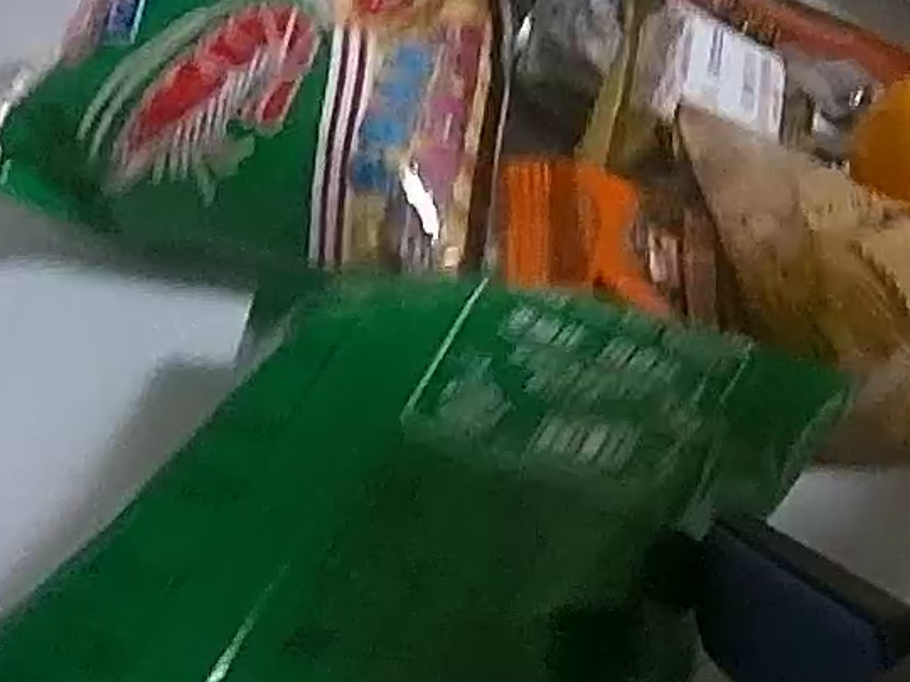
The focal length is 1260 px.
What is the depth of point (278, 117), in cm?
25.7
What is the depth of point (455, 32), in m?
0.28
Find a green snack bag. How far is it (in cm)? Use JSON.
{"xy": [253, 95], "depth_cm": 26.0}
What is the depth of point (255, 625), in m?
0.14
